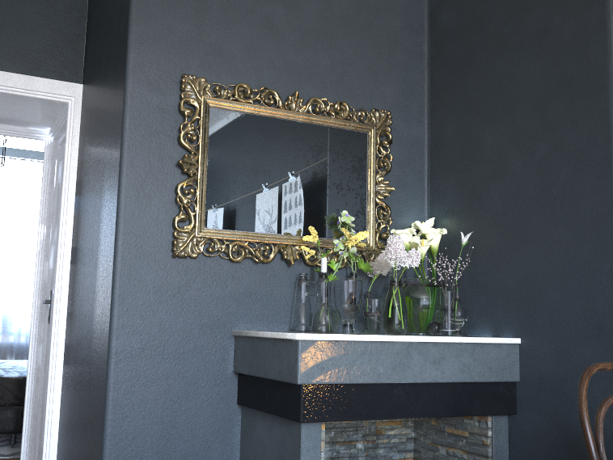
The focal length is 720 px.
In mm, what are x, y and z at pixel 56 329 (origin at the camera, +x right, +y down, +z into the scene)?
(-1308, 520, 3723)

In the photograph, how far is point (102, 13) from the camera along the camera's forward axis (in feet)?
11.6

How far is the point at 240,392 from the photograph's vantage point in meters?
2.94

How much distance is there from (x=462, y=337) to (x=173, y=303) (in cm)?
114

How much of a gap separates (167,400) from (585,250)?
1.69 m

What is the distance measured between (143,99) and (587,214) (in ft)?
5.85

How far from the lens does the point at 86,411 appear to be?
120 inches

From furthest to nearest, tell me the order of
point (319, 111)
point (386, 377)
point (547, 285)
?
point (319, 111) > point (547, 285) > point (386, 377)

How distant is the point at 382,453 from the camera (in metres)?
3.20

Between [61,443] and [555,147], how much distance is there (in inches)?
106

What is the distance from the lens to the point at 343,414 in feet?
8.28

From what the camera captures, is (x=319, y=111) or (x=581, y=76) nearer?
(x=581, y=76)

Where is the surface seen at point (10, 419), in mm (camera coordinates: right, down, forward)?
(-2149, 1372, 5167)

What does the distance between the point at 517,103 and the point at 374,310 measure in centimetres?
105

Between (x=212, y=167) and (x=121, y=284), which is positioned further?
(x=212, y=167)

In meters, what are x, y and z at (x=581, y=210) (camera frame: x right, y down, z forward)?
(1.01, -0.07, 2.67)

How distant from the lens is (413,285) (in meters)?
3.10

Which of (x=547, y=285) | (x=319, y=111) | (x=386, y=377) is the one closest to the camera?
(x=386, y=377)

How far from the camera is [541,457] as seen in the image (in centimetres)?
275

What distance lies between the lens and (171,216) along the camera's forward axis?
2.92 meters

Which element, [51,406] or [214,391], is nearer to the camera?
[214,391]

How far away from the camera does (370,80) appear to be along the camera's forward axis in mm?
3443

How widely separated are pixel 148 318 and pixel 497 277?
4.77ft
